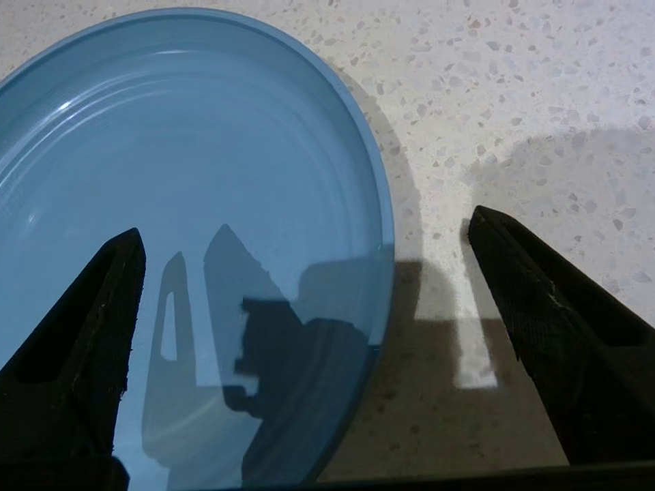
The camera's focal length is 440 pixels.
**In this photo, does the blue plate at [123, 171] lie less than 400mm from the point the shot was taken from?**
yes

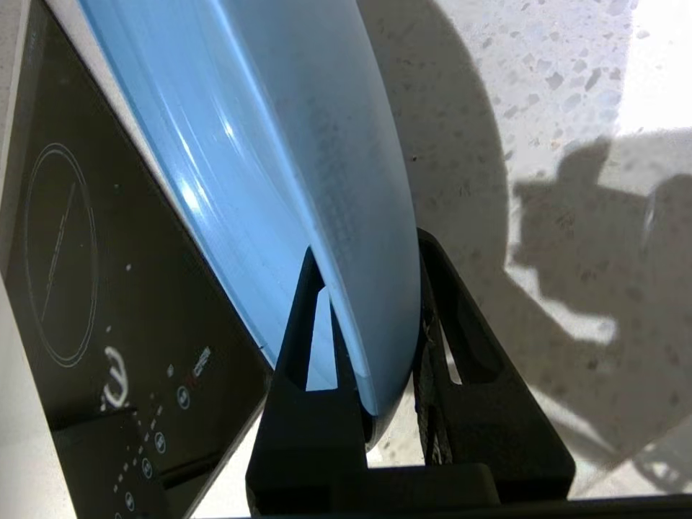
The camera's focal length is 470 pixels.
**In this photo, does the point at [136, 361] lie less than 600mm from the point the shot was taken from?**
yes

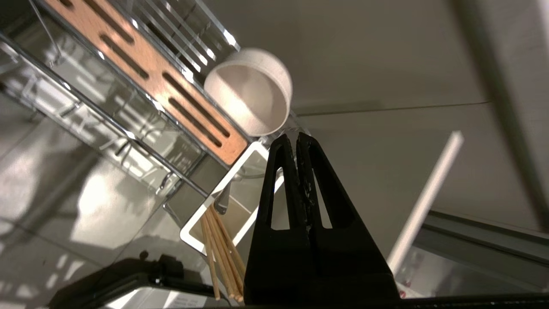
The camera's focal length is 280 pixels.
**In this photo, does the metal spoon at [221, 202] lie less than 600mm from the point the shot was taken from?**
yes

